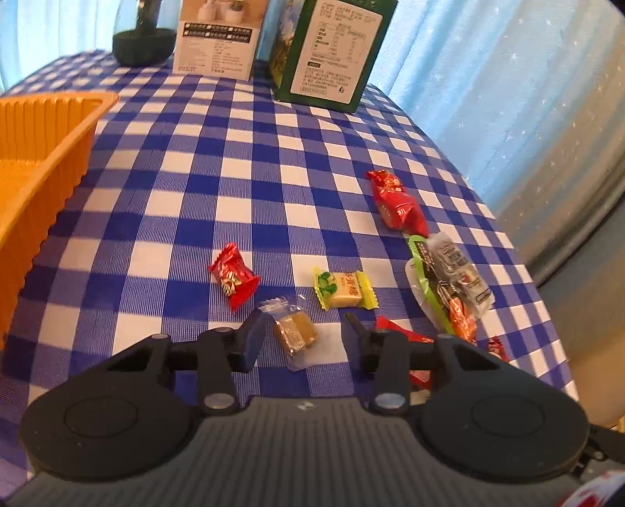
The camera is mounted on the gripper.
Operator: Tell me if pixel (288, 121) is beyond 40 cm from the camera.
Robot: no
